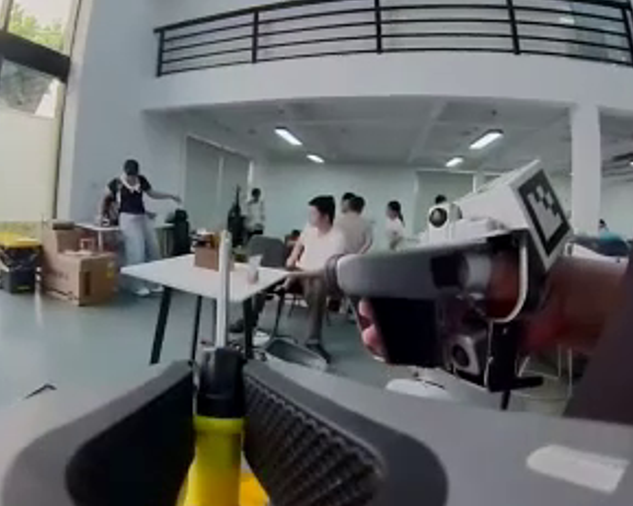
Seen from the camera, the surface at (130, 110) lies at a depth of 3.6 meters.
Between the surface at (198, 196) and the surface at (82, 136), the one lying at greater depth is the surface at (198, 196).
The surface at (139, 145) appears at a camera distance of 3.8 meters.
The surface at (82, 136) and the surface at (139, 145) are 1.0 meters apart.
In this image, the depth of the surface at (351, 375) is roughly 2.4 meters.
